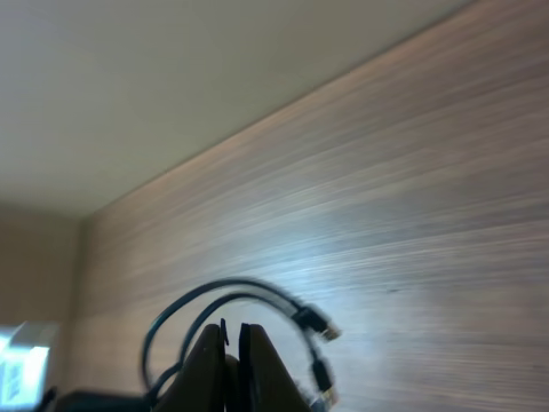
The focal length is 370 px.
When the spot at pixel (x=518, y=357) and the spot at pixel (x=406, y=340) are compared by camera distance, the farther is the spot at pixel (x=406, y=340).
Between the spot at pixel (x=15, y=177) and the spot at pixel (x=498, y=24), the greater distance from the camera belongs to the spot at pixel (x=15, y=177).
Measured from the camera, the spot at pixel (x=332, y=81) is 0.513 m away.
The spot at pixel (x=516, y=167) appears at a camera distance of 0.351 m.
